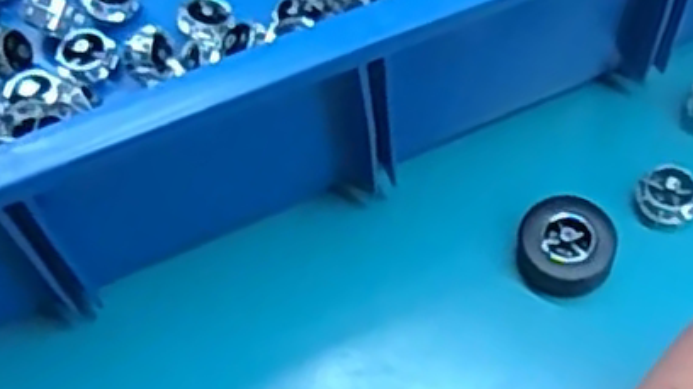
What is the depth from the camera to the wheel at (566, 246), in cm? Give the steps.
Edge pixels: (566, 195), (566, 298)
Physical span across the line of sight: about 4.0 cm
Apparent span = 298 - 195 = 103 px
Focal length: about 1080 px
Distance from the camera = focal length * physical span / apparent span = 1080 * 4.0 / 103 = 41.9 cm
